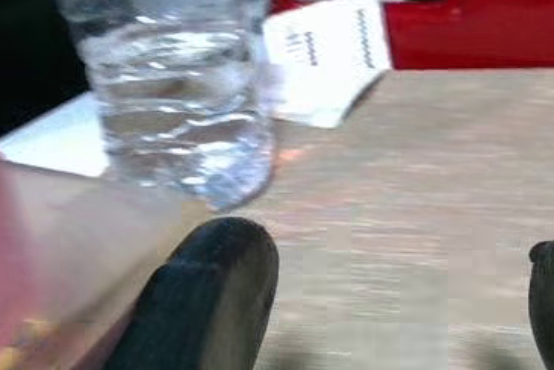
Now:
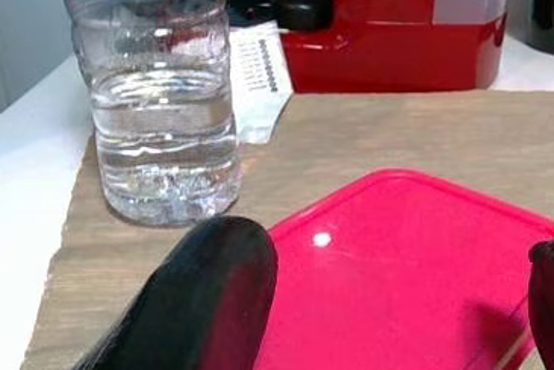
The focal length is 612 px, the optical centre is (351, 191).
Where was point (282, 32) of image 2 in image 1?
[388, 1]
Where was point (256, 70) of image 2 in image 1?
[352, 44]
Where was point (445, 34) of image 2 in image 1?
out of view
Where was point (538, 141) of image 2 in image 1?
out of view
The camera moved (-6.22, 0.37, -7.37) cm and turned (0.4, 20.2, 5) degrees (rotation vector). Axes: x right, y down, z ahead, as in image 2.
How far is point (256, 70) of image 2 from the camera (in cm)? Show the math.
In image 1: (352, 44)
Lens distortion: small
With the camera's turn undone = (352, 44) rotated by (-0.4, -20.2, -5) degrees = (113, 49)
Parallax in x = 113 - 256 = -143 px
Pixels from centre = 113 - 351 = -238 px
Depth = (focal length * move right - pixels from centre * move ahead) / parallax = (612 * (-6.22) - (-238) * (-7.37)) / (-143) = (-3806.64 - 1754.06) / (-143) = -5560.7 / (-143) = 38.9 cm
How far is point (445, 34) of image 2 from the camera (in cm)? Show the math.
In image 1: out of view, so can't triangulate
Estimated depth: about 41.7 cm
